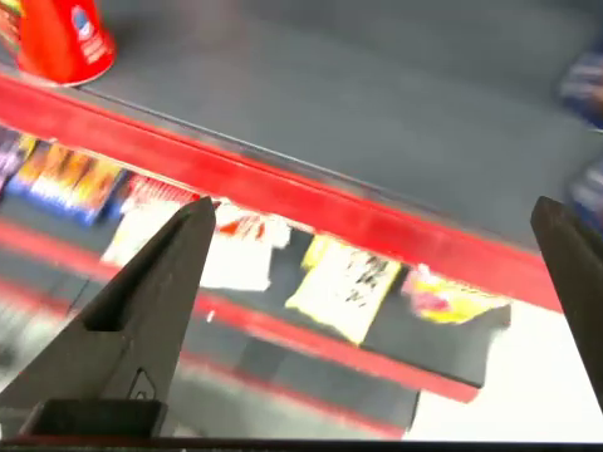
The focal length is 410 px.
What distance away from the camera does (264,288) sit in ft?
2.249

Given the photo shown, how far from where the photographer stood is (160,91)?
1.034ft

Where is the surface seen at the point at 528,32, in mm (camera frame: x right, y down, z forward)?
(223, -191, 387)

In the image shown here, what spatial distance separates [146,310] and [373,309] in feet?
1.979

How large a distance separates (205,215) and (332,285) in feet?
1.840

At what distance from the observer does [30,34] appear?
0.264 m

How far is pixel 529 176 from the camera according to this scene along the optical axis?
294 millimetres

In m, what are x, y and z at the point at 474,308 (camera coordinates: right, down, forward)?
(0.269, 0.129, 0.618)

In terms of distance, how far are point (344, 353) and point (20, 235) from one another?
566mm

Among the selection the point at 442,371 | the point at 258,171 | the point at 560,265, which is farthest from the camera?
the point at 442,371

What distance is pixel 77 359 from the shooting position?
0.078 meters

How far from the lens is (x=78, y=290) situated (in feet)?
3.575

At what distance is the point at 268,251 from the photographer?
2.263 ft

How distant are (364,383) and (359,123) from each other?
80.1 centimetres

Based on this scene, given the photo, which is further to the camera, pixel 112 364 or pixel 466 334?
pixel 466 334

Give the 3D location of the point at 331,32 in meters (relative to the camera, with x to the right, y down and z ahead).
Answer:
(0.027, -0.172, 0.367)

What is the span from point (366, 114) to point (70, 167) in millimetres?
618

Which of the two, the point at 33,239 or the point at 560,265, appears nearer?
the point at 560,265

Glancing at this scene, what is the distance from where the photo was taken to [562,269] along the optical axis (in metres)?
0.106

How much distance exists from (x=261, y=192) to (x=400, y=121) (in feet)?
0.395

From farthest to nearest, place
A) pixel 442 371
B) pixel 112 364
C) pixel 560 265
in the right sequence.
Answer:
pixel 442 371
pixel 560 265
pixel 112 364

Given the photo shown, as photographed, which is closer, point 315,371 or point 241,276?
point 241,276

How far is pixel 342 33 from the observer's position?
1.205 ft
